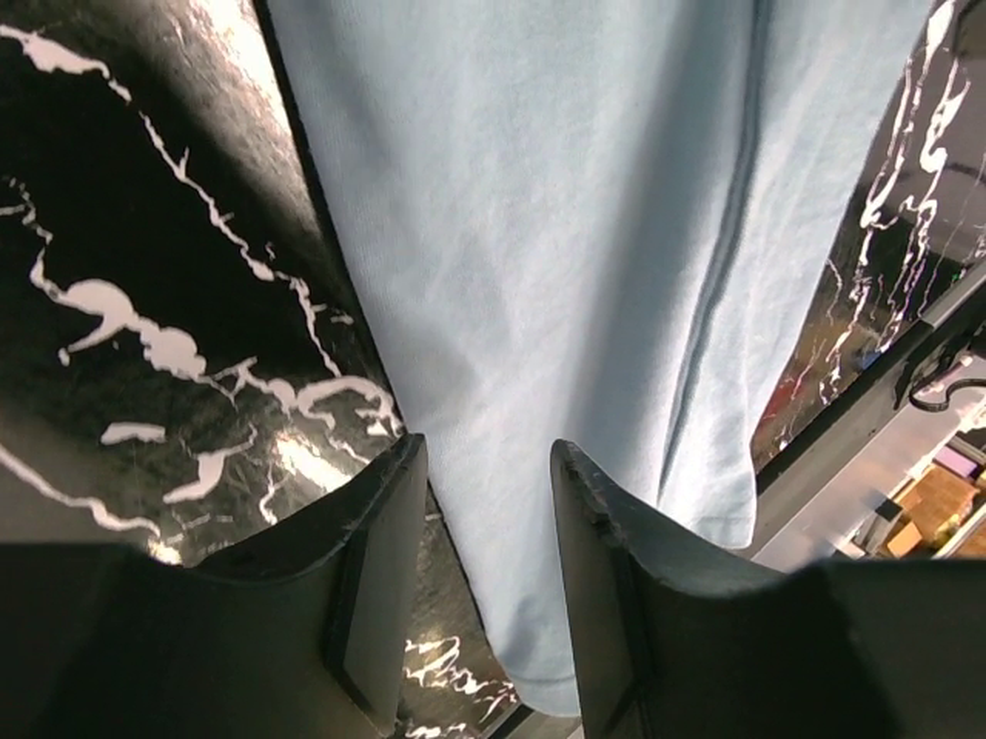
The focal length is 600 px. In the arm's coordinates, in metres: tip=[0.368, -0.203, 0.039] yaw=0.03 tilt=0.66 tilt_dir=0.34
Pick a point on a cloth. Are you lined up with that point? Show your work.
Cloth: pixel (587, 196)
Going straight down, the gripper lands at: (437, 402)
Offset right in the picture ≈ 0.049 m
Offset up in the picture ≈ 0.047 m
Picture right, in the arm's axes = (cos(yaw), sin(yaw)) = (cos(0.03), sin(0.03)) = (1.000, 0.030)
Picture up, in the arm's axes = (-sin(yaw), cos(yaw)) = (-0.030, 1.000)
Move = offset right * picture right + offset up * picture up = 0.049 * (1.000, 0.030) + 0.047 * (-0.030, 1.000) = (0.048, 0.048) m
New position = tip + move = (0.368, -0.203) + (0.048, 0.048) = (0.416, -0.155) m
Distance to move = sqrt(0.048^2 + 0.048^2) = 0.068 m
Lined up (within 0.02 m)? 0.068 >= 0.02, so no
